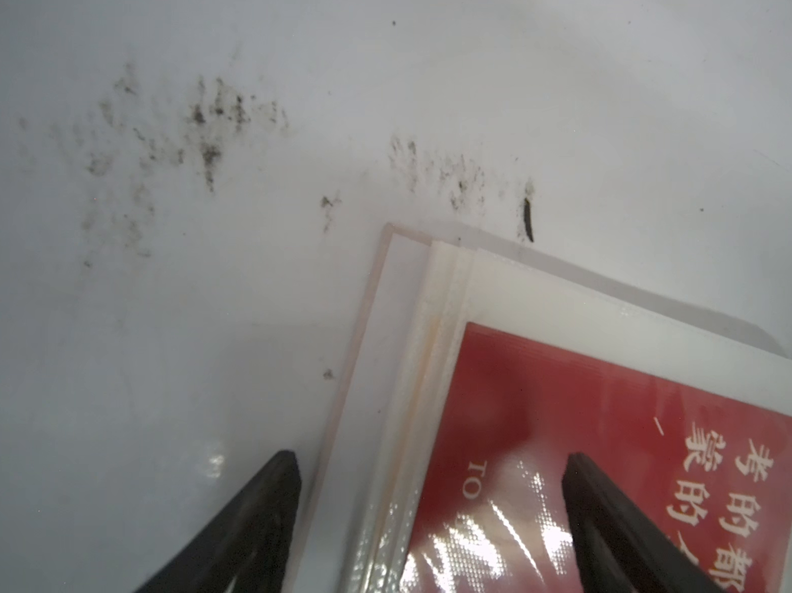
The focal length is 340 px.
**Question:** camera to the red card located at column 590, row 396 distance pls
**Answer:** 115mm

**Question:** vertical offset, wrist-cam image, gripper line to the red card located at column 590, row 396
**Answer:** Up: 4mm

**Question:** Is the red card located at column 590, row 396 left or right of the gripper, and by how much?
**Answer:** Right: 50mm

